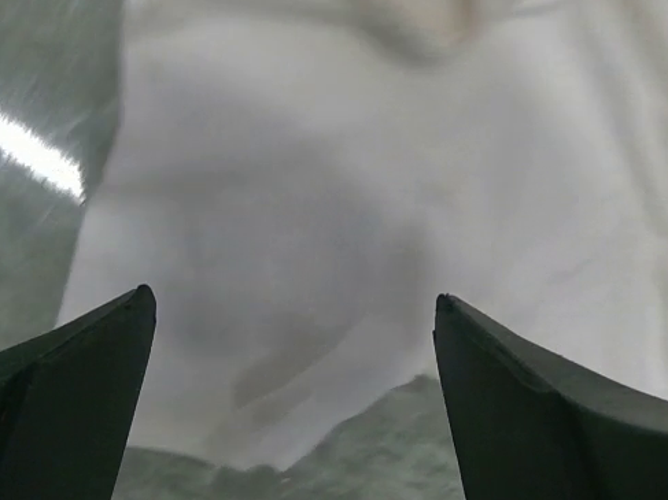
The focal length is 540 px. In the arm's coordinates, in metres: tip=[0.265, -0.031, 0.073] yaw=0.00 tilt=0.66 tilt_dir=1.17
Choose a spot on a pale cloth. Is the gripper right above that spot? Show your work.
Pale cloth: pixel (390, 107)
Going straight down, the gripper lands at: (254, 245)
Offset right in the image ≈ 0.051 m
Offset up in the image ≈ 0.051 m
Image right, in the arm's axes = (cos(yaw), sin(yaw)) = (cos(0.00), sin(0.00)) = (1.000, 0.000)
Image up, in the arm's axes = (-sin(yaw), cos(yaw)) = (0.000, 1.000)
Move = offset right × image right + offset up × image up = 0.051 × (1.000, 0.000) + 0.051 × (0.000, 1.000) = (0.051, 0.051) m
New position = tip + move = (0.265, -0.031) + (0.051, 0.051) = (0.316, 0.020) m
Length of the move = √(0.051² + 0.051²) = 0.072 m
Lined up (within 0.02 m)? 0.072 ≥ 0.02, so no
